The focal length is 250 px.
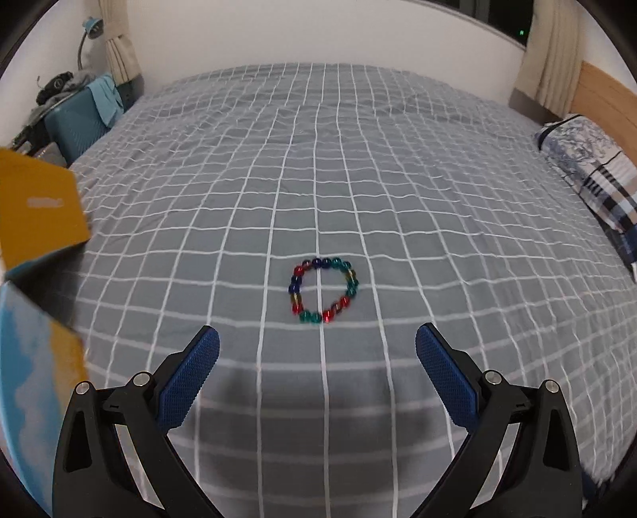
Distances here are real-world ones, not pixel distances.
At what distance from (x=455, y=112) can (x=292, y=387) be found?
84.4cm

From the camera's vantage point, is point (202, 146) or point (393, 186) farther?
point (202, 146)

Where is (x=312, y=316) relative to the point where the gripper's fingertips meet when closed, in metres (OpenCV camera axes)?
(-0.003, 0.011, 0.071)

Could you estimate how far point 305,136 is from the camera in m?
0.447

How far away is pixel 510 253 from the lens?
25.5 centimetres

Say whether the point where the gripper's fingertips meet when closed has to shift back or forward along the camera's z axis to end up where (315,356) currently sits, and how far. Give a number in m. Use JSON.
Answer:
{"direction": "forward", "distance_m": 0.049}

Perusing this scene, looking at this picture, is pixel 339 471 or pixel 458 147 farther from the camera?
pixel 458 147

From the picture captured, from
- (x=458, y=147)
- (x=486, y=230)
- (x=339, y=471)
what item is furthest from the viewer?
(x=458, y=147)

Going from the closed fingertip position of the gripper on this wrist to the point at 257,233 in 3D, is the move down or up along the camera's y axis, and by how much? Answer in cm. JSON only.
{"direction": "up", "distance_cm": 6.5}

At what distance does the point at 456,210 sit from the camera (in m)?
0.306

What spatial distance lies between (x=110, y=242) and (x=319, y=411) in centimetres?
33.2

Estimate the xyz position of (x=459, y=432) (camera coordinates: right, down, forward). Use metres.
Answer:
(0.115, 0.138, 0.137)

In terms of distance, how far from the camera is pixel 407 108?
58.4 centimetres

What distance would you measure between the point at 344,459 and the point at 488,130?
0.903 m

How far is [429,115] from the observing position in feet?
1.896

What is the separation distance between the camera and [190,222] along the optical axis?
266 mm

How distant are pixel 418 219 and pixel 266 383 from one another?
0.248 meters

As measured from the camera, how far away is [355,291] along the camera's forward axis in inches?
8.40

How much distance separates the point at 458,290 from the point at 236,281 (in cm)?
21.8

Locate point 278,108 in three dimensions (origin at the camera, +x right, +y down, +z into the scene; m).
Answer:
(-0.101, -0.403, 0.546)

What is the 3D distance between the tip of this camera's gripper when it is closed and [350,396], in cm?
7.4

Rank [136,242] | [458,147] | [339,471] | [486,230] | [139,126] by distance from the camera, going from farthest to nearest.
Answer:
[139,126] > [458,147] > [486,230] > [136,242] > [339,471]

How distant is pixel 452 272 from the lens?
0.233 m

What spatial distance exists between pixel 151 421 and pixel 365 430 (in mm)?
150

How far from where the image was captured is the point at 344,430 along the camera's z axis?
0.474 ft

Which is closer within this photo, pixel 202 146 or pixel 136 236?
pixel 136 236

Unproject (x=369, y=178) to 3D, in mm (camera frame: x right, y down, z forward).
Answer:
(78, -125, 345)
